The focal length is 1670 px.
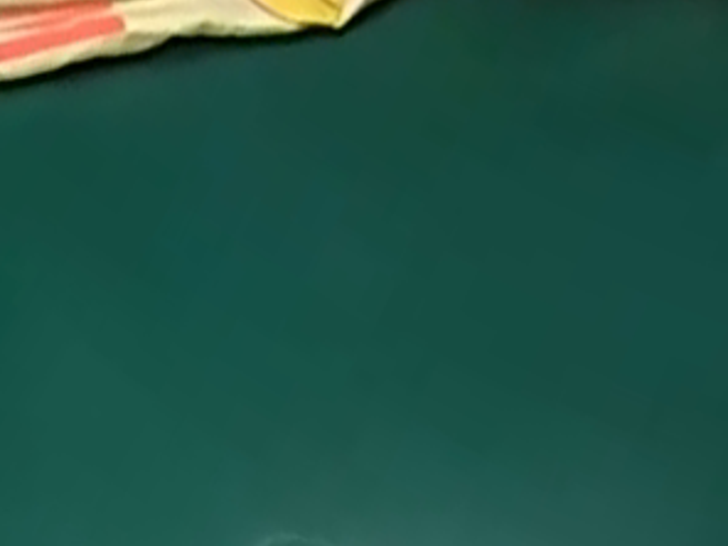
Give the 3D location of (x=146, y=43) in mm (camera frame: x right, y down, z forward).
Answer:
(-52, -55, 398)

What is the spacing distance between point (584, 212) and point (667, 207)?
0.066 feet

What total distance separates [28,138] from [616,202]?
148mm

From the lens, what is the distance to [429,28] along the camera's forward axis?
410 mm

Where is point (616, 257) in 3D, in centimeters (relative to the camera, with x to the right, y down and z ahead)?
(6.3, -0.4, 42.8)

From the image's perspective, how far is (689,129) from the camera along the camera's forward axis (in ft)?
1.334

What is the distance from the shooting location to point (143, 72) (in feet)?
1.333

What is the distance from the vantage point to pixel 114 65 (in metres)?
0.405

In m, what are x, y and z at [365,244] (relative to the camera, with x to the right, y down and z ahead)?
(0.000, -0.007, 0.439)

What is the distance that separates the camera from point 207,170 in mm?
427

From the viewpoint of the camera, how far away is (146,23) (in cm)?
39.8

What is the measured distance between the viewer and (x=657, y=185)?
41.2 centimetres

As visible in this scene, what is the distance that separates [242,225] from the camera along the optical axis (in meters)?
0.438

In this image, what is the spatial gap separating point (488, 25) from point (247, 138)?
0.066m

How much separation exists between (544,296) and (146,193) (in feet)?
0.351

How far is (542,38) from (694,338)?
3.49 inches

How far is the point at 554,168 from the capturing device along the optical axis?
413mm
